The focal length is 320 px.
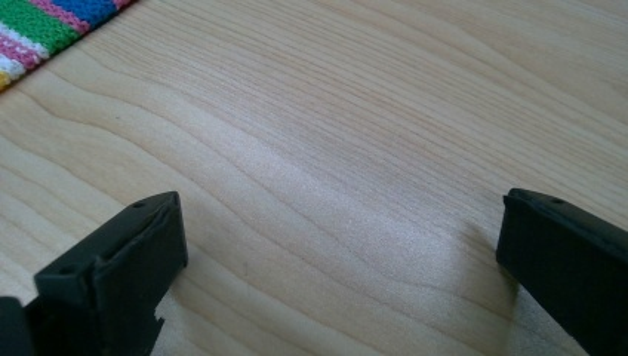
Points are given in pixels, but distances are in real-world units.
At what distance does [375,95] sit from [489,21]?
67 mm

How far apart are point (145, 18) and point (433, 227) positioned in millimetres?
148

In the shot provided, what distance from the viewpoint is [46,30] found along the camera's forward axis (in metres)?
0.133

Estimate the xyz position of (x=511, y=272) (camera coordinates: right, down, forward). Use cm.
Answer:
(5.4, 2.5, 8.6)

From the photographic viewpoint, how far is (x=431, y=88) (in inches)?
4.86

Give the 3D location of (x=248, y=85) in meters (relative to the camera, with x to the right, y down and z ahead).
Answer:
(-0.025, -0.036, 0.124)

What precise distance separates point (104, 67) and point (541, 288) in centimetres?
16.4

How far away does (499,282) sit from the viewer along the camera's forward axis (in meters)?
0.092

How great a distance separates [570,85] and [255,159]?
0.125 metres

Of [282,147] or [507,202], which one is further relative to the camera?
[282,147]

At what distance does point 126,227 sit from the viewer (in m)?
0.065

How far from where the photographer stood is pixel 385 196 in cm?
10.4

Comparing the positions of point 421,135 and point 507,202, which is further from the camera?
point 421,135

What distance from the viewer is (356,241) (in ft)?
0.320

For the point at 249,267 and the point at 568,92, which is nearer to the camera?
the point at 249,267

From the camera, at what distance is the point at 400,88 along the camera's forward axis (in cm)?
12.3

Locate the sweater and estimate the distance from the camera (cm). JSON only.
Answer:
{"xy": [51, 25], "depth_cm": 13.4}

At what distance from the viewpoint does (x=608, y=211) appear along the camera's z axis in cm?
10.2
